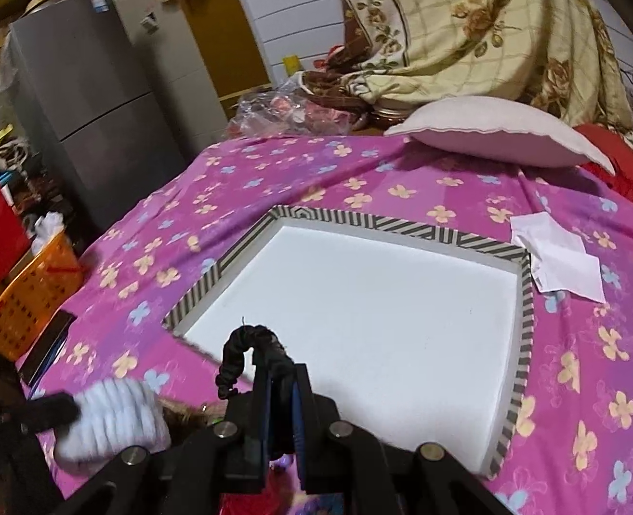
**Out of the striped box at <525, 313> and the black scrunchie at <248, 345>, which is closer in?**
The black scrunchie

**which one closer to camera, the surface at <364, 86> or the white fluffy scrunchie at <115, 421>?**
The white fluffy scrunchie at <115, 421>

**What's the distance from my viewpoint to the surface at <181, 165> in mm? A rough figure will do.**
1406 mm

**how about the surface at <170, 92>, is it farther than 900 mm from the camera
Write 1 for yes and 0 for no.**
1

**How do the surface at <85, 203> and the surface at <520, 295> compare, which is closer to the camera?**
The surface at <520, 295>

**For this image, is the camera closer to the surface at <73, 467> or not, when compared with the surface at <325, 136>? Write 1 for yes and 0 for no.**
1

